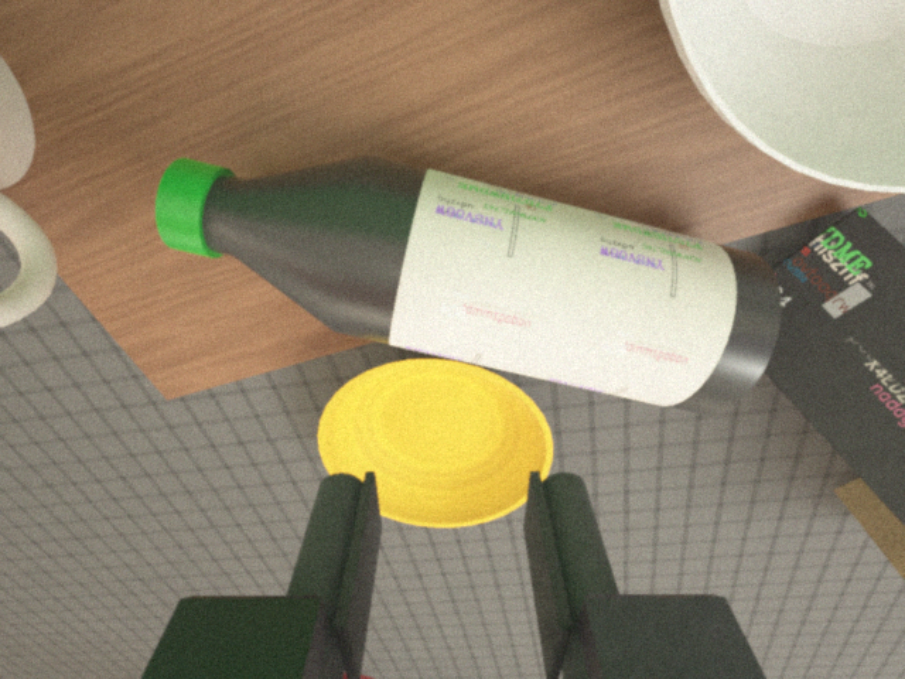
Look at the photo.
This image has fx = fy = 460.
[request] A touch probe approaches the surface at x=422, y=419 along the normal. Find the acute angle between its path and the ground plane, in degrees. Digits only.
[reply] 90
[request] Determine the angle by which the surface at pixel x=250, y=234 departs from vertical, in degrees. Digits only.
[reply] 63
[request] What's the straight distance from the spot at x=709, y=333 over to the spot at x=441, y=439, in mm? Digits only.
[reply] 143
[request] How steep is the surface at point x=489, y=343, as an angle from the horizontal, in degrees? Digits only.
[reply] 15
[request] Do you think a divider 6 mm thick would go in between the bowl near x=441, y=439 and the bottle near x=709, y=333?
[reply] Yep
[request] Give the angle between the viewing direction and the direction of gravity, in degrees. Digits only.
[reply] 33
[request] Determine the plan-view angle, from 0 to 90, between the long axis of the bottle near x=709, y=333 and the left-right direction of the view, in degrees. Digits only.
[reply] 13
